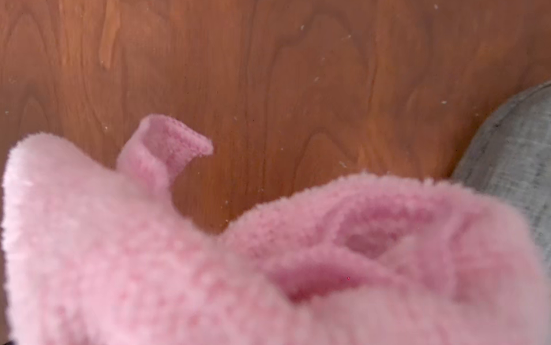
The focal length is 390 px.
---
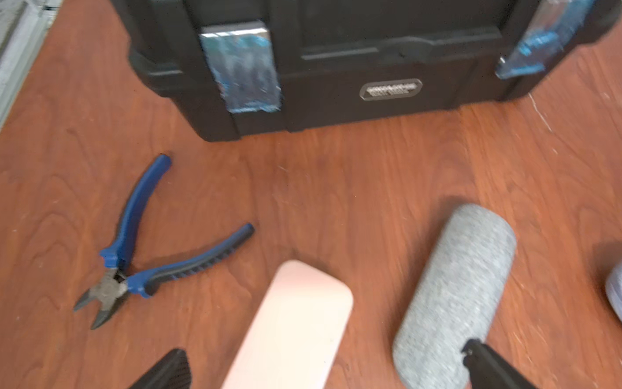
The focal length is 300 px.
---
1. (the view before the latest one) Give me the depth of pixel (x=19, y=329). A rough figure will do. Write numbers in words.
Fifty-five millimetres.
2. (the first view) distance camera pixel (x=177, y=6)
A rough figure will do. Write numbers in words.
One hundred seventy-seven millimetres.
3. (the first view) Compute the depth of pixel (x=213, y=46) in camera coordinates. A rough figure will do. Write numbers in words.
One hundred seventy-eight millimetres.
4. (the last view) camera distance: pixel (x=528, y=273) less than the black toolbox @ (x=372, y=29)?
No.
